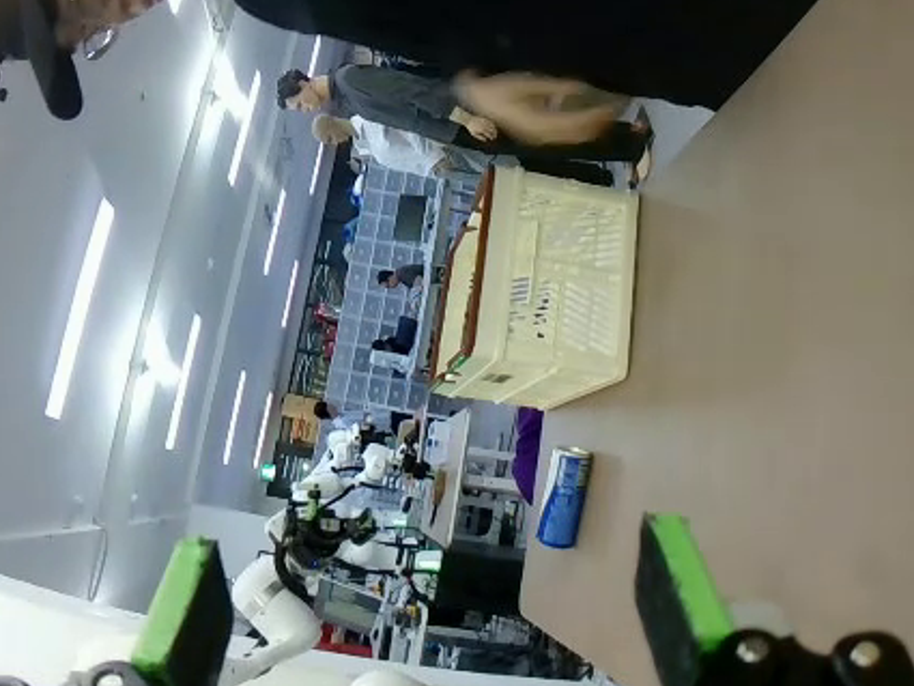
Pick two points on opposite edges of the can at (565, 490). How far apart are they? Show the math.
Actual size ≈ 12.9 cm
Edge pixels: (555, 546), (574, 447)
Size in pixels = √((574 - 555)² + (546 - 447)²) = 101 px
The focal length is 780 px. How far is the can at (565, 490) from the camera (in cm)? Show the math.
Distance = focal length · actual size / size in pixels = 780 · 12.9 / 101 = 99.6 cm
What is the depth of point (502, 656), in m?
3.258
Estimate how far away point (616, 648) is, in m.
0.722
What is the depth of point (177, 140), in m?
3.815
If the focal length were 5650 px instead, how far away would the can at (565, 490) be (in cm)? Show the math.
Distance = focal length · actual size / size in pixels = 5650 · 12.9 / 101 = 721.6 cm
